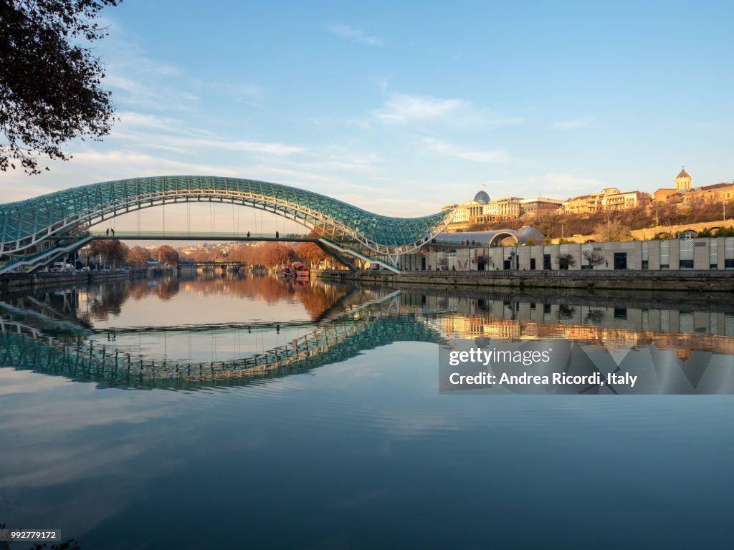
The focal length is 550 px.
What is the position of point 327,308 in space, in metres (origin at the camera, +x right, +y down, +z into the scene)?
(-2.50, 2.10, 34.78)

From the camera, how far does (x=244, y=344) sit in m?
18.2

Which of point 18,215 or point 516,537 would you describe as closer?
point 516,537

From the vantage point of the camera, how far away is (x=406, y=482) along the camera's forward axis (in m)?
6.37

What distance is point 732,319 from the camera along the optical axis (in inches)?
925

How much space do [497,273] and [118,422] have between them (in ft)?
166

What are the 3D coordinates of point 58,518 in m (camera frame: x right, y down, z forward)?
(-3.07, 2.42, 5.50)

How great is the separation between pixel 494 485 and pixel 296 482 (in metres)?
2.26

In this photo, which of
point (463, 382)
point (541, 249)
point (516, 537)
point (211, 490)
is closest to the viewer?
point (516, 537)

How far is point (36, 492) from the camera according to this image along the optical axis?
19.9ft

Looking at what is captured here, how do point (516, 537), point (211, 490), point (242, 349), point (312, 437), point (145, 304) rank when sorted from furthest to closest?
point (145, 304) → point (242, 349) → point (312, 437) → point (211, 490) → point (516, 537)

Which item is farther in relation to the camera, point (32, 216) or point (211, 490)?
point (32, 216)

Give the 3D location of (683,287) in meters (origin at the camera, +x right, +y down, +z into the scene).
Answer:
(23.50, 0.93, 41.03)

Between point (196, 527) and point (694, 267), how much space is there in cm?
5160

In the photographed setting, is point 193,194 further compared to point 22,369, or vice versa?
point 193,194

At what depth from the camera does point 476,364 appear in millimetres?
14164

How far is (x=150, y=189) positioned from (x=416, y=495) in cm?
7181

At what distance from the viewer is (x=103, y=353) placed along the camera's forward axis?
16484mm

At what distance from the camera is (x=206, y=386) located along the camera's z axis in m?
11.7

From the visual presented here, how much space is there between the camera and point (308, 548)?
496 centimetres

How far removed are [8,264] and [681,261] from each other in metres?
67.3

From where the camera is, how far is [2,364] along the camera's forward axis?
575 inches

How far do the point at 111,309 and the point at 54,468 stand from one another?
30694 mm
